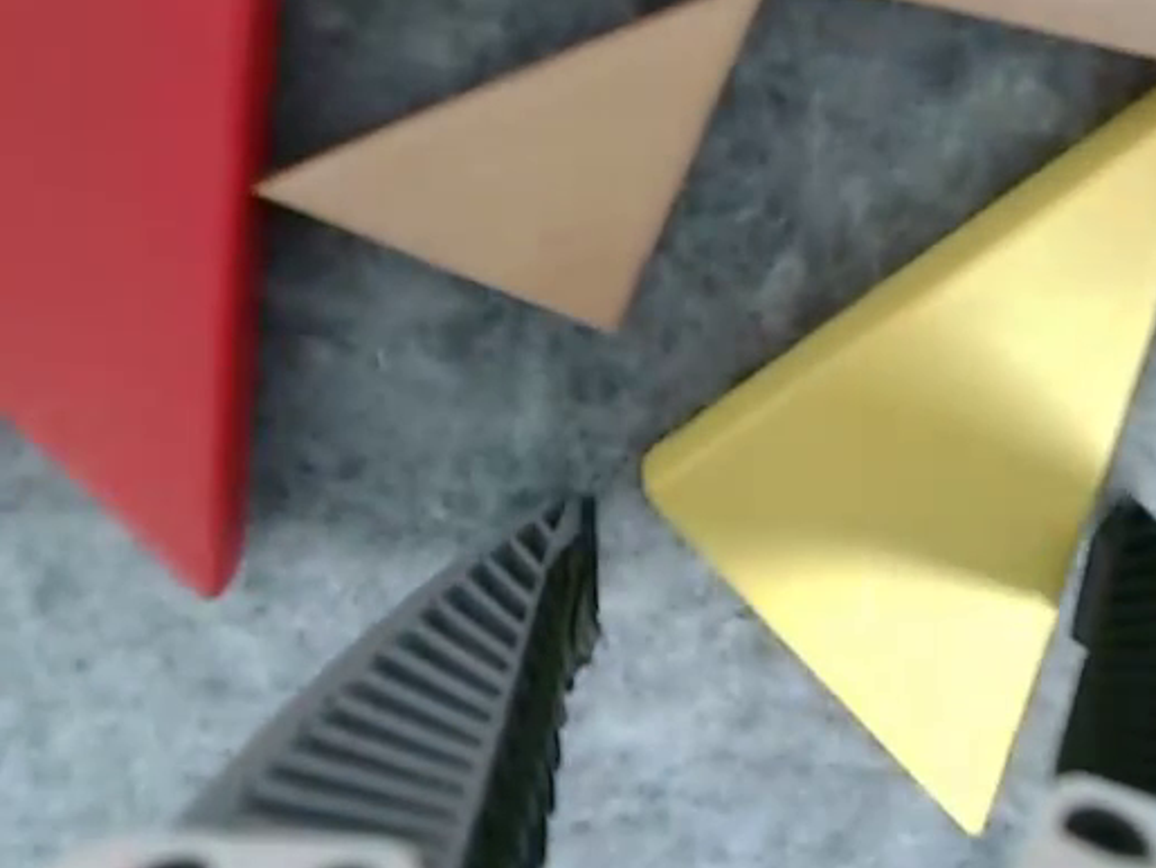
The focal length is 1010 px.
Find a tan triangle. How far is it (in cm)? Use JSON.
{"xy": [529, 169], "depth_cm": 9.7}
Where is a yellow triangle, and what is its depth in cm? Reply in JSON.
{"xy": [943, 439], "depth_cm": 11.7}
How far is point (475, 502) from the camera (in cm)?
12.3
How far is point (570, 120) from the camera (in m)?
0.096
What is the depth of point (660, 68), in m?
0.094
